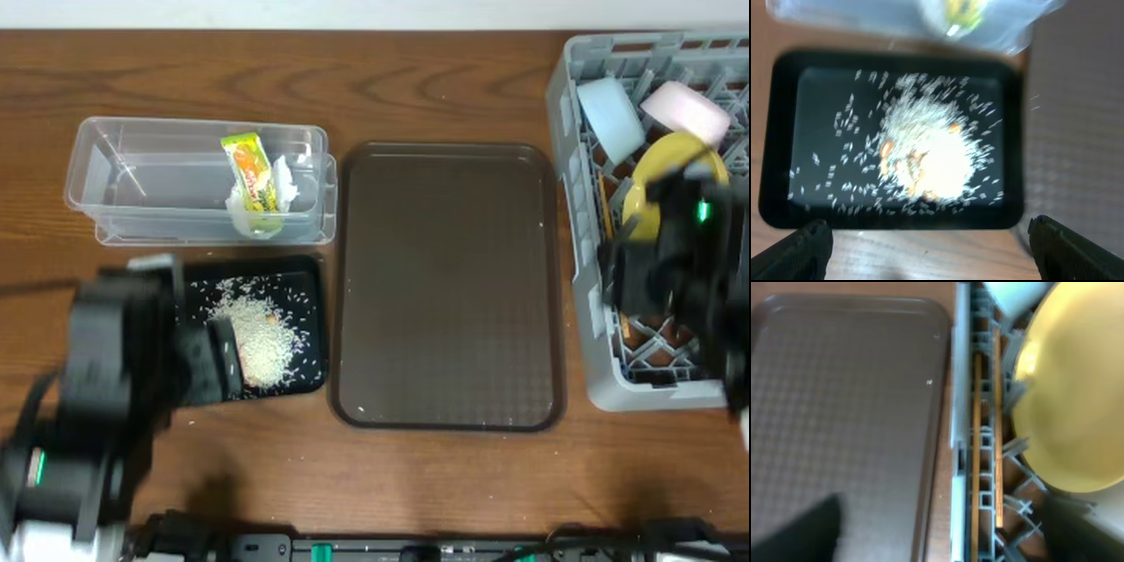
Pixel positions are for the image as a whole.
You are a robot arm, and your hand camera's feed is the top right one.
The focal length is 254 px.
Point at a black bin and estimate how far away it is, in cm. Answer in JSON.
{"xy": [779, 140], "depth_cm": 27.1}
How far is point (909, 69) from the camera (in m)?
0.306
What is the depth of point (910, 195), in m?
0.295
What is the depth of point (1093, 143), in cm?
32.6
